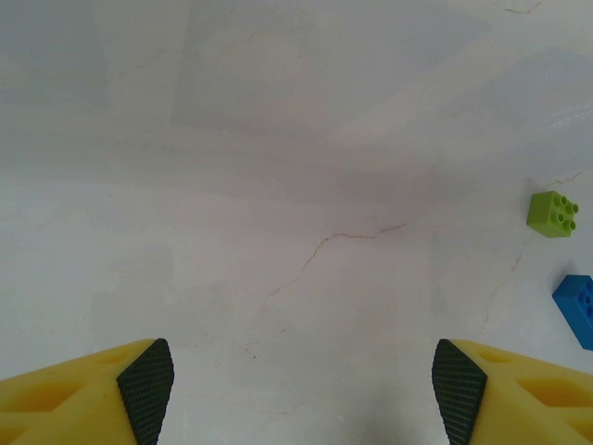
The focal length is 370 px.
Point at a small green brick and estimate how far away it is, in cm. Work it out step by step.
Position in the image: (552, 212)
Opposite edges: (549, 237), (557, 193)
Apparent size = √((557 − 549)² + (237 − 193)²) = 45 px
Actual size ≈ 3.9 cm
Distance = focal length × actual size / apparent size = 370 × 3.9 / 45 = 32.1 cm
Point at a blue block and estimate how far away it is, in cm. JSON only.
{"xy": [573, 296], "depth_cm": 31.4}
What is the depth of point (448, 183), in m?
0.294
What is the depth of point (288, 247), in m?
0.235
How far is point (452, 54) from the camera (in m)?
0.311
